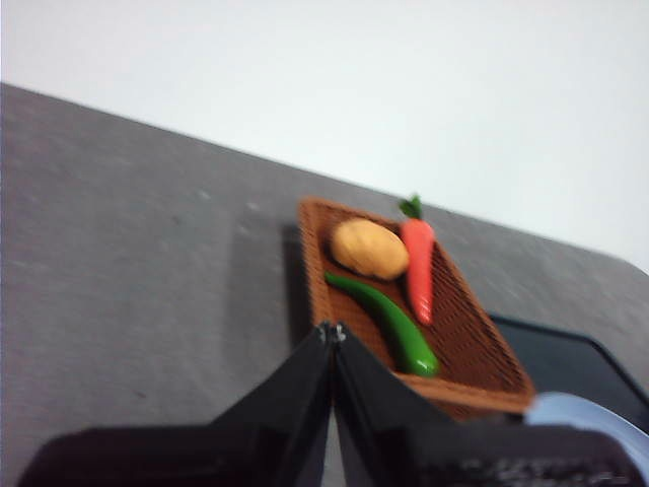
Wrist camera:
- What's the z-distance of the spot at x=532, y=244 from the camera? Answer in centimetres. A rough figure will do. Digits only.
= 96
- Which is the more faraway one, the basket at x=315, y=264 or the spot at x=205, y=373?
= basket at x=315, y=264
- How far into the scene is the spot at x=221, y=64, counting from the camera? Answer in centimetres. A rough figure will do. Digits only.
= 69
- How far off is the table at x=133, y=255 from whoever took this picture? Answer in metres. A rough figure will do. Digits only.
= 0.44
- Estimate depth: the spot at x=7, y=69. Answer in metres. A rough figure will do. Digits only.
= 0.63
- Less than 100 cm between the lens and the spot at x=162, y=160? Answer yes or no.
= Yes
